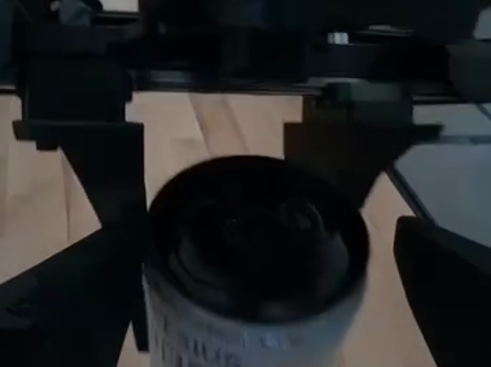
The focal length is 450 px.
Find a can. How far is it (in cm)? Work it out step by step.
Pixel: (224, 248)
Edges: (144, 280), (365, 280)
Size in pixels = 365 − 144 = 221 px
Physical size ≈ 4.9 cm
Distance = focal length × physical size / size in pixels = 450 × 4.9 / 221 = 10.0 cm
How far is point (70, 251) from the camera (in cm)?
8.0
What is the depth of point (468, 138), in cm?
223.7
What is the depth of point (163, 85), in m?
0.129
